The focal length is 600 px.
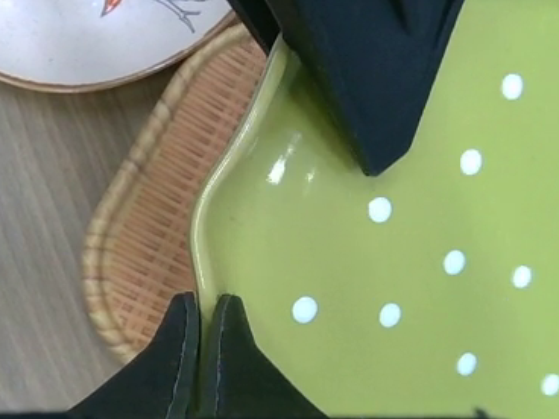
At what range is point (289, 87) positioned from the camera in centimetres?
15.5

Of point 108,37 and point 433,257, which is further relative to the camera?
point 108,37

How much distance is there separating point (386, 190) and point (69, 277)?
0.186 metres

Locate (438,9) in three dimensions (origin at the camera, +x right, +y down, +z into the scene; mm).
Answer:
(35, -44, 136)

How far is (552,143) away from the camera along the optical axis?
0.662 ft

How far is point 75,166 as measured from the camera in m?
0.302

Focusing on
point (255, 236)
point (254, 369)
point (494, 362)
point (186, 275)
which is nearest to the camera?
point (254, 369)

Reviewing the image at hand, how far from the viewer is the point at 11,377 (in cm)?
28.2

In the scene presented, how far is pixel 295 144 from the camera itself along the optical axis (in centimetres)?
16.1

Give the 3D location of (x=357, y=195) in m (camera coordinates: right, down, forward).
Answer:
(0.022, -0.004, 0.171)

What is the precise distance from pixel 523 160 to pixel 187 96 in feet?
0.549

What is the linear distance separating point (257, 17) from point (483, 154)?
0.083 m

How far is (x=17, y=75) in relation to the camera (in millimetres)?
280

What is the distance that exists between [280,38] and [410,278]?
0.274 ft

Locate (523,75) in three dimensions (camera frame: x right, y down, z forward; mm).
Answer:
(75, -42, 192)

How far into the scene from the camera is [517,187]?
0.199m

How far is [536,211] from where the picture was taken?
204mm

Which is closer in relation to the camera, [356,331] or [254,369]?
[254,369]

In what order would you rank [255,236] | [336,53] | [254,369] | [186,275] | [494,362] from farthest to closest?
[186,275] > [494,362] > [255,236] > [336,53] > [254,369]

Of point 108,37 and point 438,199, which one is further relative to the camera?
point 108,37

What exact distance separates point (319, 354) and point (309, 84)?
0.249 ft

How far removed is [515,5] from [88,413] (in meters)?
0.168

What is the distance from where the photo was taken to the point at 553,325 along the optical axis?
214 mm
